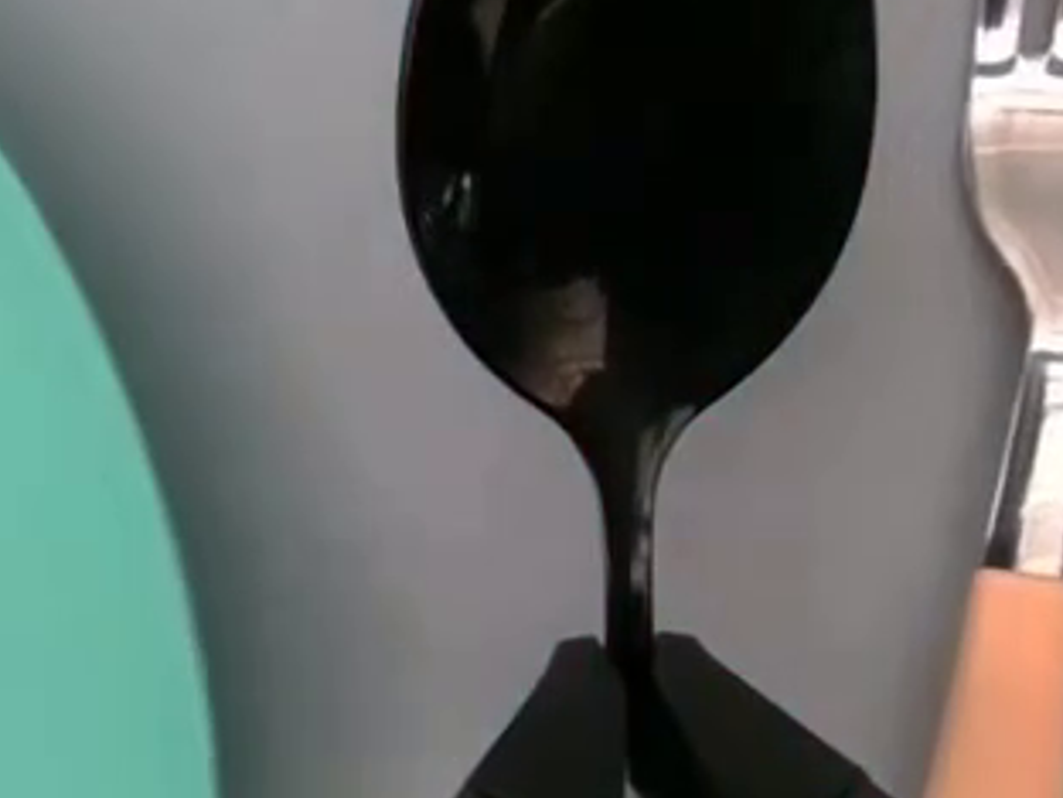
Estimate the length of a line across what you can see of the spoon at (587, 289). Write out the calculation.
Actual size ≈ 3.3 cm
Endpoints: (434, 289), (819, 289)
Size in the image = 819 - 434 = 385 px
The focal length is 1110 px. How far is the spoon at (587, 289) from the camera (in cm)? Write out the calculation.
Depth = focal length · actual size / size in the image = 1110 · 3.3 / 385 = 9.5 cm
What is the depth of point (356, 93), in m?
0.121
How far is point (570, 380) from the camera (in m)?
0.096
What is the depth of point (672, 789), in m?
0.087
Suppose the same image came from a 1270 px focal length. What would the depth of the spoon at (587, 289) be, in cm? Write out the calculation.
Depth = focal length · actual size / size in the image = 1270 · 3.3 / 385 = 10.9 cm
